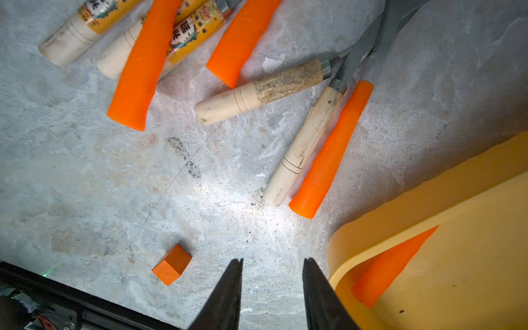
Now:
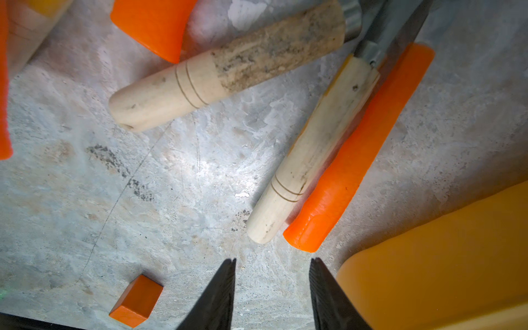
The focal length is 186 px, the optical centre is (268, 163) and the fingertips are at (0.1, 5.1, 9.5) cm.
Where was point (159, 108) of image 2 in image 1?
[222, 110]
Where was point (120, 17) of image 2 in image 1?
[212, 62]
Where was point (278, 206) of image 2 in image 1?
[285, 175]
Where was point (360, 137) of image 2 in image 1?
[336, 131]
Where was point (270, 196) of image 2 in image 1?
[280, 169]
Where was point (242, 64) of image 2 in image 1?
[269, 88]
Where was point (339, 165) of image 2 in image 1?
[324, 151]
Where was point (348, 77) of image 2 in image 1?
[325, 96]
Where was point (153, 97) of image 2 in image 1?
[220, 104]
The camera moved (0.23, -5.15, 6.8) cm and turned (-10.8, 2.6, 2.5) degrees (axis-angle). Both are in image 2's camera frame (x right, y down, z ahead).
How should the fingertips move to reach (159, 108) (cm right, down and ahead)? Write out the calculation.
Match in image 1: (222, 110)
Lens distortion: small
Corrected for the turn = (222, 110) rotated by (10.8, -2.6, -2.5) degrees = (206, 71)
Disparity in x = 206 - 159 = 47 px
Pixels from centre = 206 - 268 = -62 px
Depth = (focal length × move right - pixels from centre × move ahead) / disparity = (186 × 0.23 - (-62) × 6.8) / 47 = (42.78 - (-421.6)) / 47 = 464.38 / 47 = 9.9 cm
Right of the camera ≈ -5.9 cm
Down from the camera ≈ -2.7 cm
From the fingertips = (right, down, depth) - fingertips = (-5.9, -2.7, 9.9) - (0.1, 5.1, 9.5) = (-6.0, -7.8, 0.4) cm
Would closing now pinch that exact spot? no
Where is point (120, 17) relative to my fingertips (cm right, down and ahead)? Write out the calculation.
Match in image 1: (212, 62)
Lens distortion: small
Corrected for the turn = (212, 62) rotated by (10.8, -2.6, -2.5) degrees = (188, 12)
Disparity in x = 188 - 120 = 68 px
Pixels from centre = 188 - 268 = -80 px
Depth = (focal length × move right - pixels from centre × move ahead) / disparity = (186 × 0.23 - (-80) × 6.8) / 68 = (42.78 - (-544)) / 68 = 586.78 / 68 = 8.6 cm
Right of the camera ≈ -6.9 cm
Down from the camera ≈ -6.3 cm
From the fingertips = (right, down, depth) - fingertips = (-6.9, -6.3, 8.6) - (0.1, 5.1, 9.5) = (-7.0, -11.4, -0.9) cm
Would closing now pinch that exact spot? no
